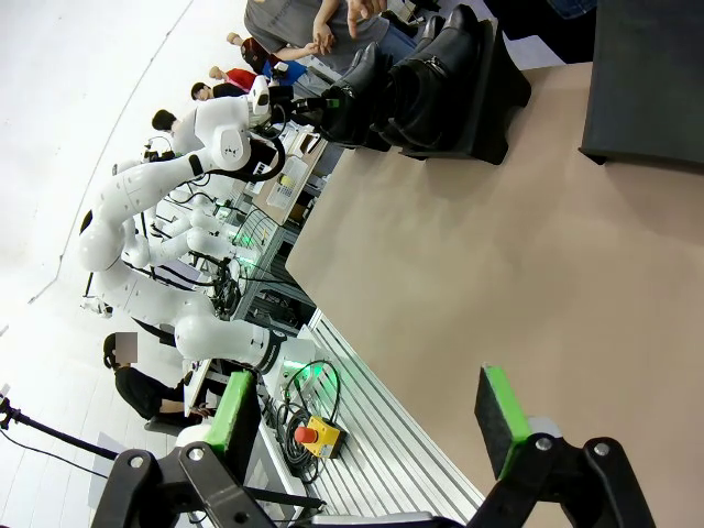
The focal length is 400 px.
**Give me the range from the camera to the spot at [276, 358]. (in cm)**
106.7

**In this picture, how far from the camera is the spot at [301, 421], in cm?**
98.3

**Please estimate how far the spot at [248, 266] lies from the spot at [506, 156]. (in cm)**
185.9

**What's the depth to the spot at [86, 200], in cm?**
315.2

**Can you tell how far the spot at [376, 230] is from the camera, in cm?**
82.4

